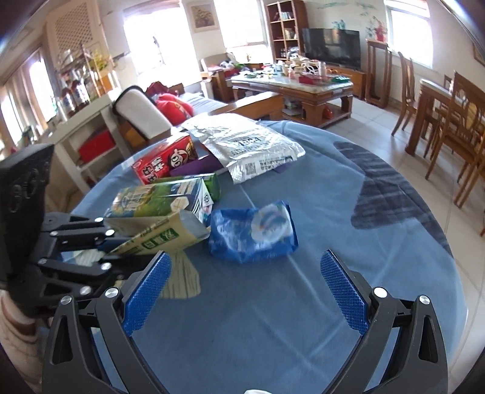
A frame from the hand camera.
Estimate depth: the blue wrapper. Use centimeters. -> 15.5 cm
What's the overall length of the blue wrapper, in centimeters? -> 7.0 cm
